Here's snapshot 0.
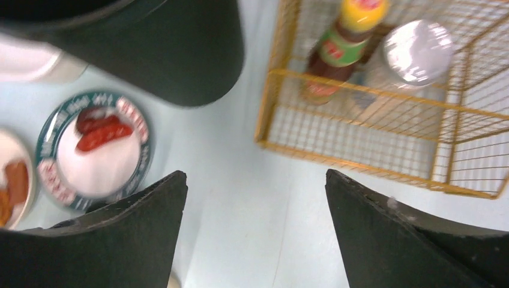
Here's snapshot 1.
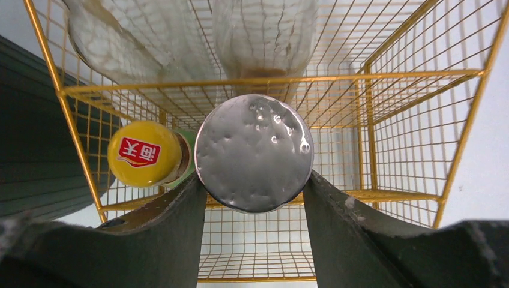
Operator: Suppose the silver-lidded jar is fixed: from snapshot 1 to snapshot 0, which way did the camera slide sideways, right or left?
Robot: Left.
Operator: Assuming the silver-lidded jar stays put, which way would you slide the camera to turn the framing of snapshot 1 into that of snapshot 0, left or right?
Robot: Left.
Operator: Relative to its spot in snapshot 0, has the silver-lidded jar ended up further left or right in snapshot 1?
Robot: Left.
